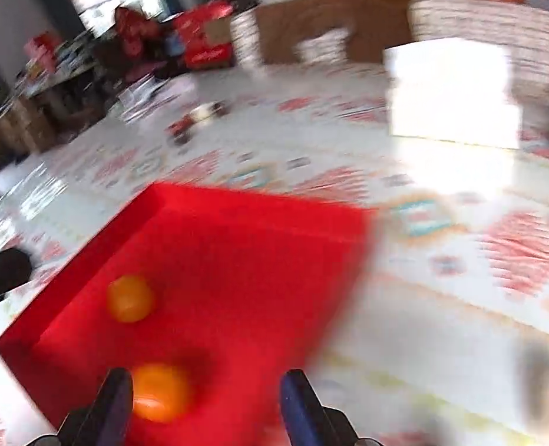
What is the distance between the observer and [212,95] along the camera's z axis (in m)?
0.686

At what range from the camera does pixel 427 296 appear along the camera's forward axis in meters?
0.224

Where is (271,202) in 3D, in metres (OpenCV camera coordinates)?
(-0.002, -0.016, 0.292)

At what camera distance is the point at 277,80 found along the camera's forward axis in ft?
2.176

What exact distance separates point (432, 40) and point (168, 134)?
423 millimetres

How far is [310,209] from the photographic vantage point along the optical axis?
0.274 metres

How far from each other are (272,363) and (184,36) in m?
2.945

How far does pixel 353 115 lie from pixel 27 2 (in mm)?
5627

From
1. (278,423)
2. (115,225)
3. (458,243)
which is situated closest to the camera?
(278,423)

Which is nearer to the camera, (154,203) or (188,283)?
(188,283)

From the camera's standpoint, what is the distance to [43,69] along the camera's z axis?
3.371m

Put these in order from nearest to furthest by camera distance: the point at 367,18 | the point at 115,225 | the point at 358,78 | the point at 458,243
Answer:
the point at 458,243
the point at 115,225
the point at 358,78
the point at 367,18

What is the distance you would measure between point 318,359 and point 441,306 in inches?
3.50

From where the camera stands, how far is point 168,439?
17.5 cm

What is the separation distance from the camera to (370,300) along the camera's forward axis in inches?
9.13

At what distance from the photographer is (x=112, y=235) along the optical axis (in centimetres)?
33.1

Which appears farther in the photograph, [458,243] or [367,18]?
[367,18]

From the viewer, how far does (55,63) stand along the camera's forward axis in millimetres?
3307

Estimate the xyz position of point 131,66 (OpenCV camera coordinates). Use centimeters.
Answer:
(-135.2, -165.3, 324.3)

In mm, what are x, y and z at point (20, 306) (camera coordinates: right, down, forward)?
(-269, 83, 310)

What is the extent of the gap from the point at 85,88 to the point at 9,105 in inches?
47.05

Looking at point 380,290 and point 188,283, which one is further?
point 188,283

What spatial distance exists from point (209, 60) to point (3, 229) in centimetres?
252.5
